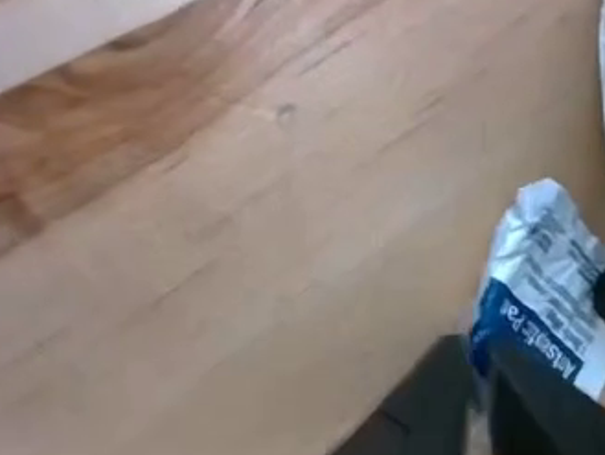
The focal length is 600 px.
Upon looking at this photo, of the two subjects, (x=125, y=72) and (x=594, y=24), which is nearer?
(x=125, y=72)

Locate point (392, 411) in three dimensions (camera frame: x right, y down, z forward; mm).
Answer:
(11, 22, 70)

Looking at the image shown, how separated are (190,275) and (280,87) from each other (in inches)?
1.17

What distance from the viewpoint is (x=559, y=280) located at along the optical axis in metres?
0.116

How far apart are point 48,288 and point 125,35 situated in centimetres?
3.3

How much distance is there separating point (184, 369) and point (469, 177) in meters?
0.057

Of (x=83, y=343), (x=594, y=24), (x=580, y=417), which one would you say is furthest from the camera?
(x=594, y=24)

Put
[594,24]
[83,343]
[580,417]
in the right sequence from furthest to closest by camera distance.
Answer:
1. [594,24]
2. [83,343]
3. [580,417]

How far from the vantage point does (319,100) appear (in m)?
0.091

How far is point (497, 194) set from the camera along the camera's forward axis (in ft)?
0.351

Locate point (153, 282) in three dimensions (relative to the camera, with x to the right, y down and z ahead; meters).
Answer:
(-0.020, 0.008, 0.088)

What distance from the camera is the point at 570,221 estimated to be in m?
0.115

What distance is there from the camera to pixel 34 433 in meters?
0.085

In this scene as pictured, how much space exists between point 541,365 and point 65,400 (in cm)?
6.6

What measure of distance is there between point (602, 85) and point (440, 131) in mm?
40

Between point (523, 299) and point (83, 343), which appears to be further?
point (523, 299)

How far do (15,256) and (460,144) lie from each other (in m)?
0.068

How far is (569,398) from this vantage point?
0.229ft

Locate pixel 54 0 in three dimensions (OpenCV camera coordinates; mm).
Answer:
(-28, -26, 78)

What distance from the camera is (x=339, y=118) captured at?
93mm

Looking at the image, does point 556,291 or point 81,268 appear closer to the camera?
point 81,268

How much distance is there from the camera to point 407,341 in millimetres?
105

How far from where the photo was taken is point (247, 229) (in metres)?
0.091
